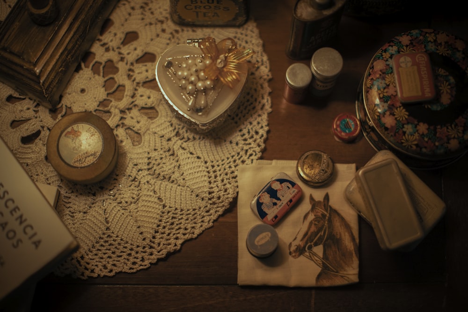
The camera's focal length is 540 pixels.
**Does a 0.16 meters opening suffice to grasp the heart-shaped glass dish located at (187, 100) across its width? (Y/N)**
Y.

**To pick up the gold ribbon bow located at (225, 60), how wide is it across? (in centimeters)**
5 centimeters.

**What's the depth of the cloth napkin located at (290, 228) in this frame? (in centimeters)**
53 centimeters.

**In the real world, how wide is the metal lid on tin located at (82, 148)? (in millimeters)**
70 millimeters.

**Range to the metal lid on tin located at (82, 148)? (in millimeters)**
517 millimeters.

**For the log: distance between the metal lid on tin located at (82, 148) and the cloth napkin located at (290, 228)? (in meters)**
0.22 meters.

